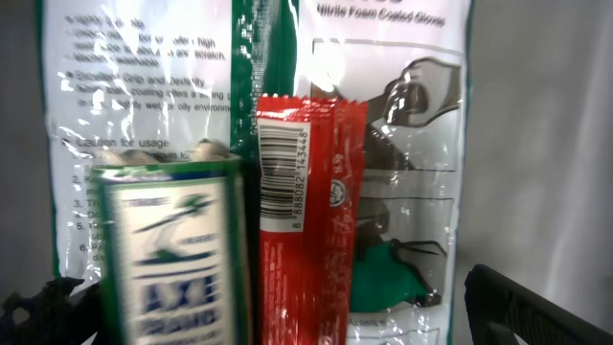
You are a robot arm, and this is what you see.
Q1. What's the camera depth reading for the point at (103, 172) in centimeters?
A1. 6.8 centimeters

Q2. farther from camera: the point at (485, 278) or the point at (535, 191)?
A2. The point at (535, 191)

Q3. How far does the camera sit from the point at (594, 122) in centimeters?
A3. 11.9 centimeters

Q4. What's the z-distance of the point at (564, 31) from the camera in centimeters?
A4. 11.9 centimeters

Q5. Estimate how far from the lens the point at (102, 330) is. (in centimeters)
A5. 7.4 centimeters

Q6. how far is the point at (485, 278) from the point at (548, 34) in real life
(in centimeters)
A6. 10.0 centimeters

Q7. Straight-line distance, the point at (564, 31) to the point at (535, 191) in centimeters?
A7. 6.3 centimeters

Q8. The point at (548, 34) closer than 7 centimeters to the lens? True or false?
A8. False

